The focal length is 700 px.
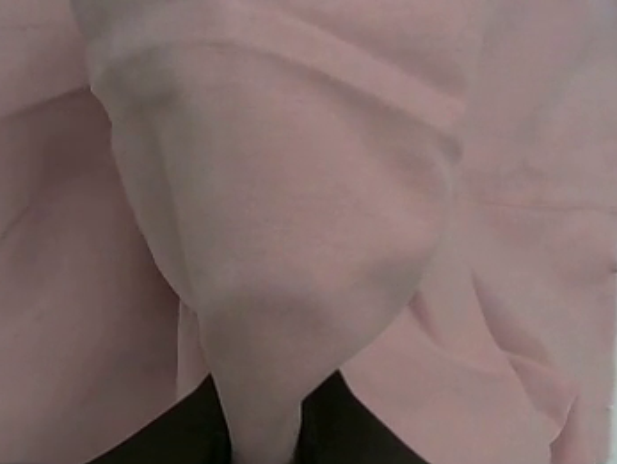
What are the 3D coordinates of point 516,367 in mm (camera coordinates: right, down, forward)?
(100, 65, 332)

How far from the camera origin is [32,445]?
0.852 feet

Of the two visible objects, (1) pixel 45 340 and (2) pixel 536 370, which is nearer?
(1) pixel 45 340

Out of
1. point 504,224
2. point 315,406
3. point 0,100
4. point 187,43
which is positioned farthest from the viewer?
point 504,224

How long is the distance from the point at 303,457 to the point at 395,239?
5.4 cm

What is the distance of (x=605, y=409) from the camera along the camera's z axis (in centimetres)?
36.0

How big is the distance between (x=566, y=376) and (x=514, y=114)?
13.4 cm

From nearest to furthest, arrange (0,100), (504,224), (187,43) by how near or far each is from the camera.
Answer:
(187,43)
(0,100)
(504,224)

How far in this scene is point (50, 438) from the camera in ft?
0.852

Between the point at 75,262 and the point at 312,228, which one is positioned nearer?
the point at 312,228

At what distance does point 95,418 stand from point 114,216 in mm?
77

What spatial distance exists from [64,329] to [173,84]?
165 millimetres

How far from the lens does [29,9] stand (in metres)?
0.250

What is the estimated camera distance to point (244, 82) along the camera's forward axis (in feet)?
0.411

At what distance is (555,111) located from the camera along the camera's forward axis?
1.121ft

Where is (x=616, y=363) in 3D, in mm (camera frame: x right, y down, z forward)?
(163, 70, 363)

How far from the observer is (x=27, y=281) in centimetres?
26.2

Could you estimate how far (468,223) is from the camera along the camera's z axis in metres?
0.323

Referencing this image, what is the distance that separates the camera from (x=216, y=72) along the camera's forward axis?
4.93 inches

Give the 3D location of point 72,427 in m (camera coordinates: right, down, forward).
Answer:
(-0.090, 0.074, 0.260)

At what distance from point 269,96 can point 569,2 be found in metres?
0.268
